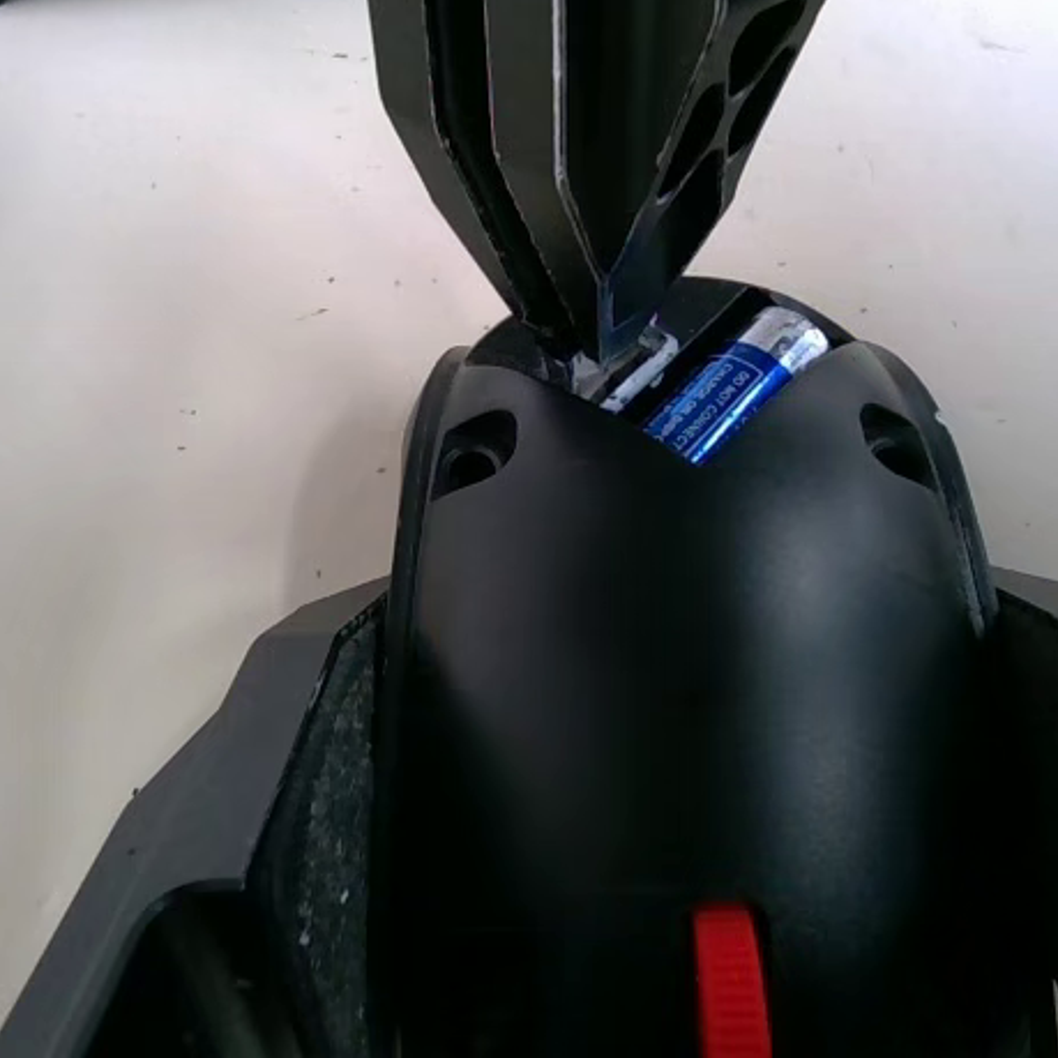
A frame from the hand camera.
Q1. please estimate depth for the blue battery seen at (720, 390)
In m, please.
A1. approx. 0.099 meters

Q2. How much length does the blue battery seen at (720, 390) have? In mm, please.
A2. approx. 21 millimeters

